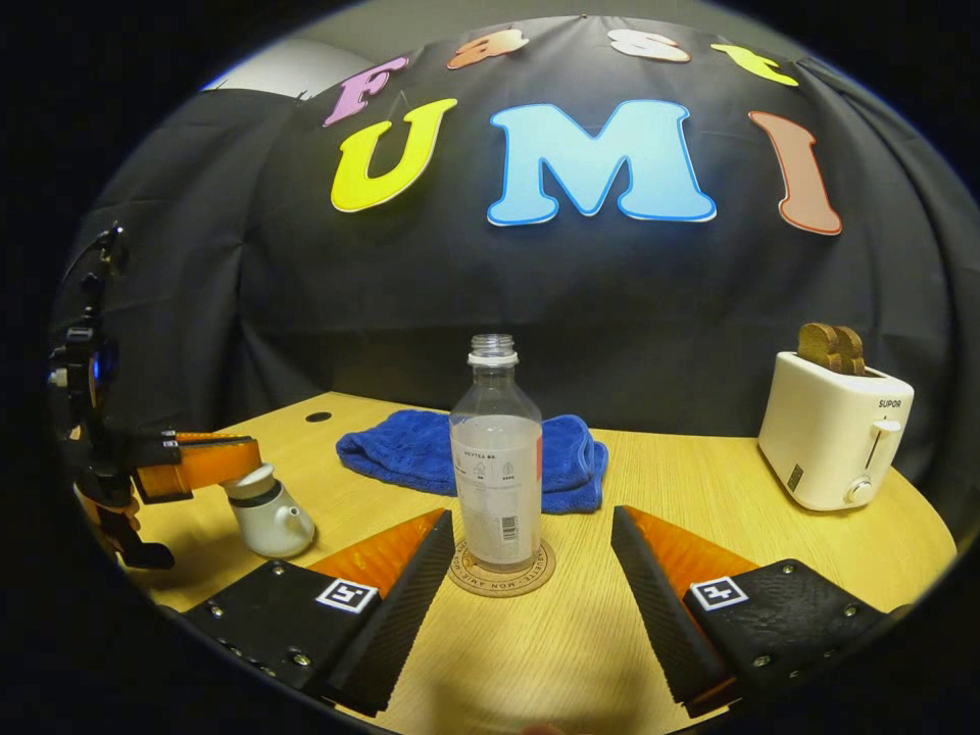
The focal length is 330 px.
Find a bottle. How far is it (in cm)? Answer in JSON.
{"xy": [495, 420], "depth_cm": 19.4}
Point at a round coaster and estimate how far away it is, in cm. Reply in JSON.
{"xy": [486, 583], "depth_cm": 20.7}
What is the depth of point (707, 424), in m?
0.479
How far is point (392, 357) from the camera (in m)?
0.649
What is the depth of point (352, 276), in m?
0.629
